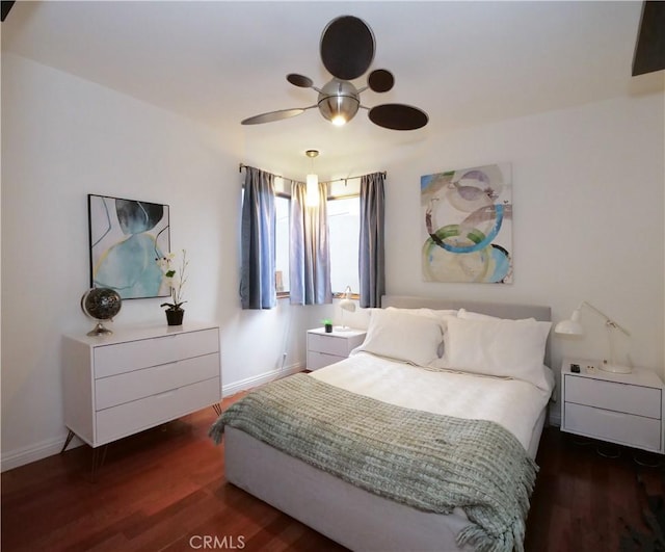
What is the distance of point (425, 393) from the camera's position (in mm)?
2162

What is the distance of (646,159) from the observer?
8.19 ft

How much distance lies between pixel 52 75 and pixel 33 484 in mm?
2592

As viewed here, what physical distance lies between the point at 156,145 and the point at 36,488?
8.14 feet

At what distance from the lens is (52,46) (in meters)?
2.08

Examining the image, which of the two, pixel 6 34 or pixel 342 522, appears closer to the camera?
pixel 342 522

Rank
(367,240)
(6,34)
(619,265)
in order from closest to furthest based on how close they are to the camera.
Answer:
(6,34) → (619,265) → (367,240)

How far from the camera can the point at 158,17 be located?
181cm

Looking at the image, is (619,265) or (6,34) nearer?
(6,34)

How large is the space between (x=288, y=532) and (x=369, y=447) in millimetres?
651

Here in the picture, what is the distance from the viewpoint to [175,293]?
3000 mm

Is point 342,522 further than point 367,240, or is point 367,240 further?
point 367,240

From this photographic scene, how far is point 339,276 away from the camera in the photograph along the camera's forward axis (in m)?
4.32

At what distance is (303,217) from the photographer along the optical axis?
4098 mm

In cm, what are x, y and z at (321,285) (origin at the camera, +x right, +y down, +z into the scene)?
(-13, 11, 415)

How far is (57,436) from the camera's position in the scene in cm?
242

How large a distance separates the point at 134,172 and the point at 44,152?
561mm

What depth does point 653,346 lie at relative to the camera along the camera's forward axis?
2500 mm

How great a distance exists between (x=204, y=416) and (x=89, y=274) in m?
1.48

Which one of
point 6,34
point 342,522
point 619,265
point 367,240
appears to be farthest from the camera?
point 367,240

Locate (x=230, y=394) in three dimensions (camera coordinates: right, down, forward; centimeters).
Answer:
(-101, 117, 346)

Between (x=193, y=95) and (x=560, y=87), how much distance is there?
266 cm

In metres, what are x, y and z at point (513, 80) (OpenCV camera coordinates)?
(1.24, -1.34, 2.39)
